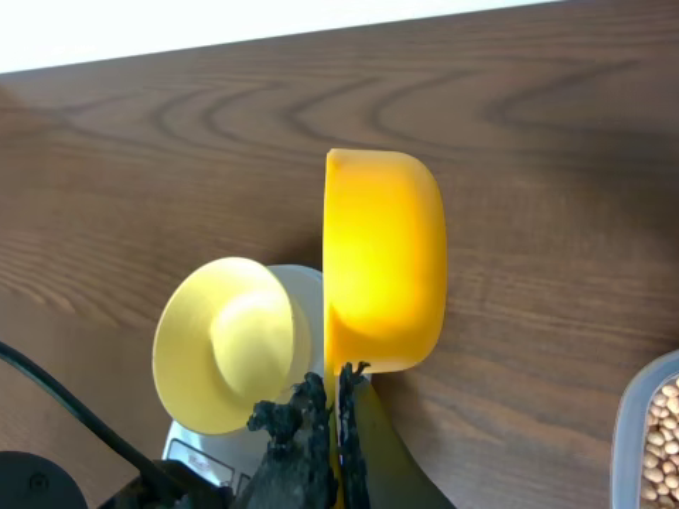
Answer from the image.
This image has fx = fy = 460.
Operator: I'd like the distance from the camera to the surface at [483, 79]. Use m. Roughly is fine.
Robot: 0.39
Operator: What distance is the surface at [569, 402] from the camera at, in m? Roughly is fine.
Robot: 0.29
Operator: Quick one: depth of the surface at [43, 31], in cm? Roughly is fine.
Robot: 62
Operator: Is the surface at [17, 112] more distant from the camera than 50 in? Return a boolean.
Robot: false
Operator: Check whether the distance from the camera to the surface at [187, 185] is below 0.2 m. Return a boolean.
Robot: false
